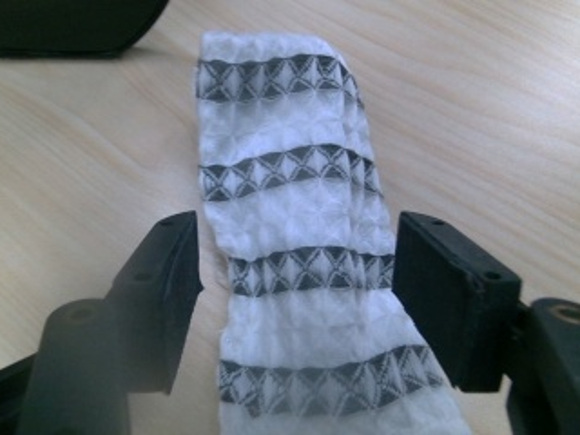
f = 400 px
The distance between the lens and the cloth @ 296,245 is 0.138 metres.
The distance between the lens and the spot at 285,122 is 0.161 metres.
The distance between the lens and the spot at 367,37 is 0.201 metres.
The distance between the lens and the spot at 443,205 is 0.172 metres.
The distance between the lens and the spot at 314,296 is 0.128 metres.
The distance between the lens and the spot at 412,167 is 0.177 metres.
